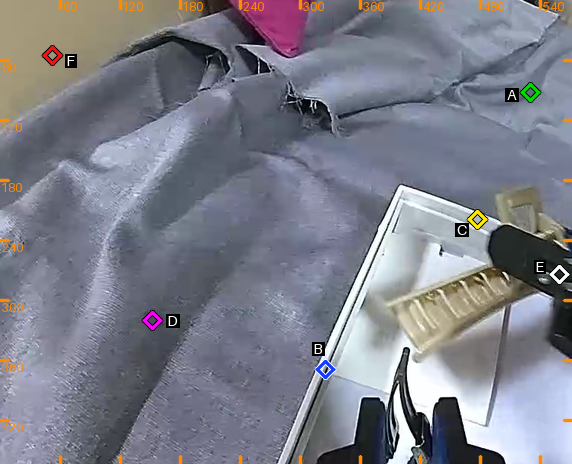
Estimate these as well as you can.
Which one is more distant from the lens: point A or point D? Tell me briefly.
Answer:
point A
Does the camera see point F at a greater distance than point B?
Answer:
Yes.
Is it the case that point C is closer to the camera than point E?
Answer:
No.
